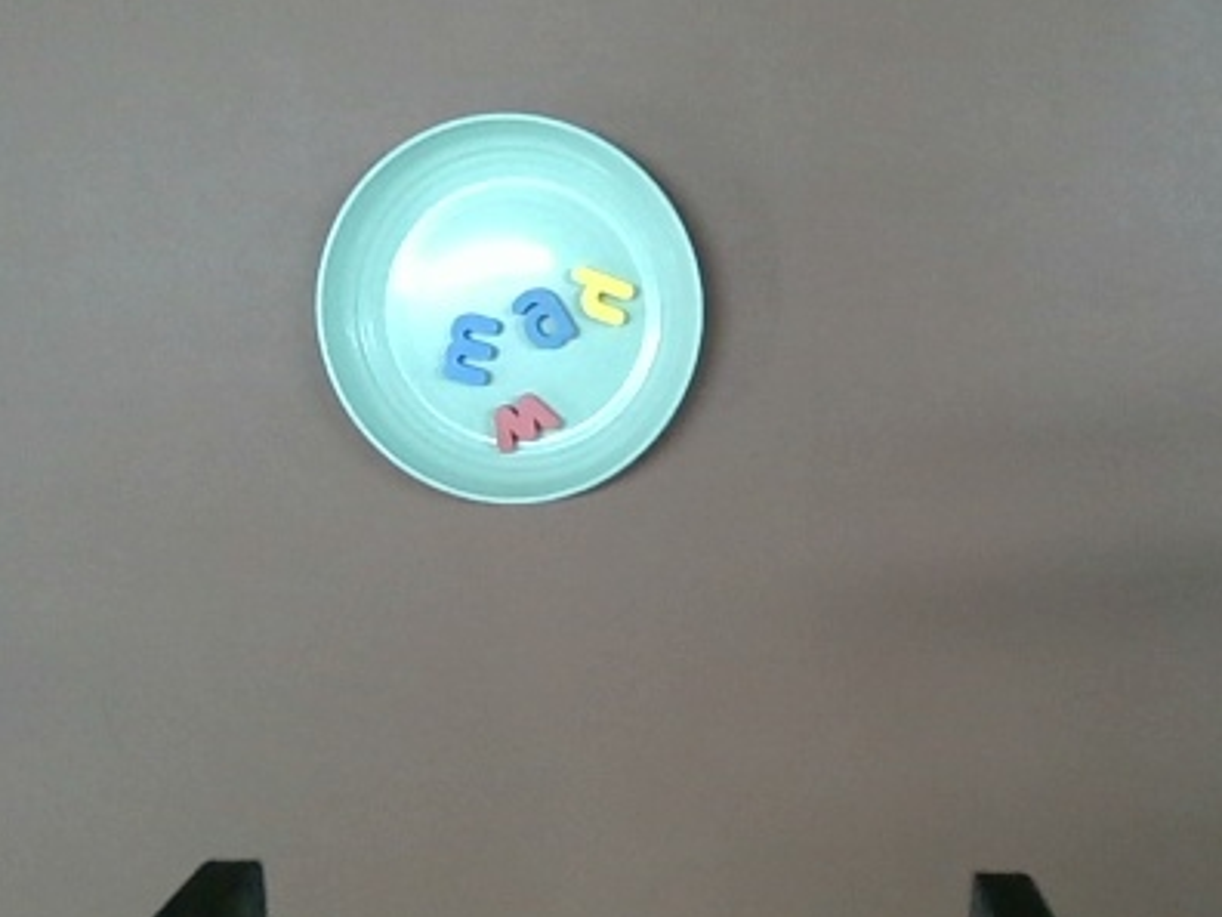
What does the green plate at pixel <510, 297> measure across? About 7.8 inches.
